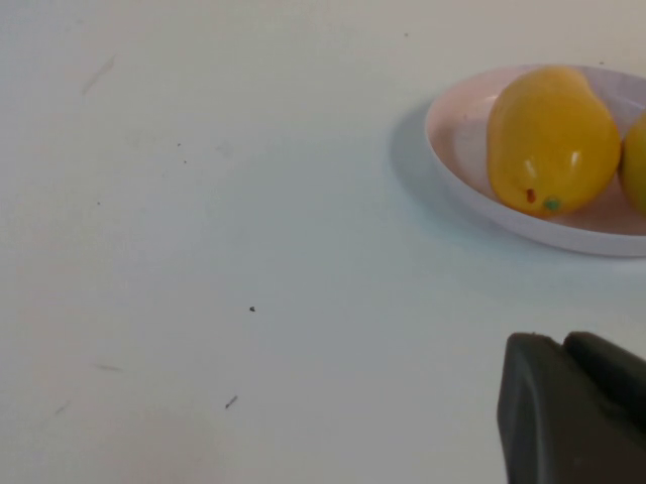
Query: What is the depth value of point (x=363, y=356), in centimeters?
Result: Roughly 26.5 centimeters.
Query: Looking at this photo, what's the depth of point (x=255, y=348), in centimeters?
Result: Estimated at 26.9 centimeters.
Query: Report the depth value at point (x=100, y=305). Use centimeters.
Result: Point (x=100, y=305) sits about 29.0 centimeters away.
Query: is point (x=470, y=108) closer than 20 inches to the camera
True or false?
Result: true
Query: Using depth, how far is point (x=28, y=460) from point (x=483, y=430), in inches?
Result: Estimated: 6.8 inches.
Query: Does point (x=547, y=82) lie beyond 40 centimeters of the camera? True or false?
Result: false
